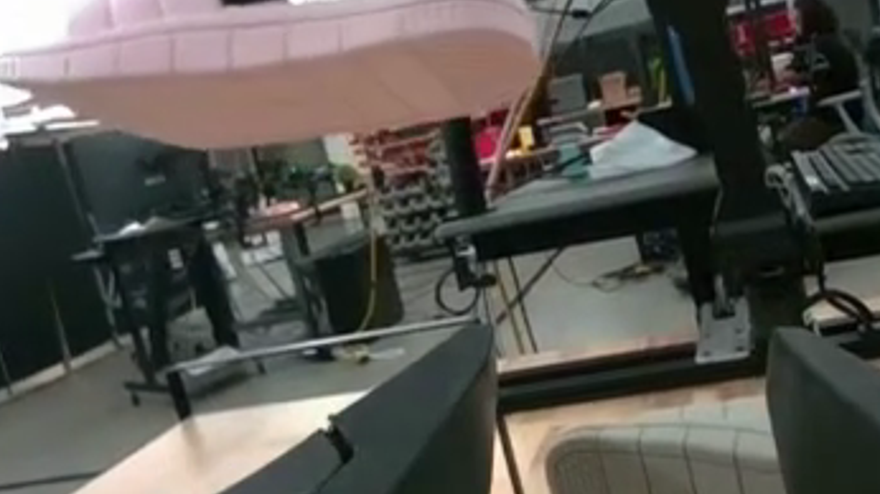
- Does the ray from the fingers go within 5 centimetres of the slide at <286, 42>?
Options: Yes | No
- No
